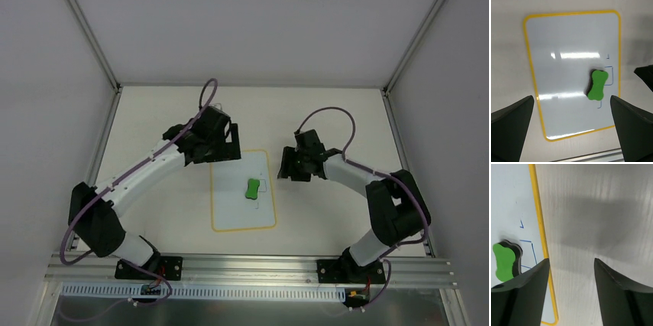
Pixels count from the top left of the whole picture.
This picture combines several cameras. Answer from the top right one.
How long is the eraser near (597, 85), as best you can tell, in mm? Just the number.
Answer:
73
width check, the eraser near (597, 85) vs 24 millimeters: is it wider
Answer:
Yes
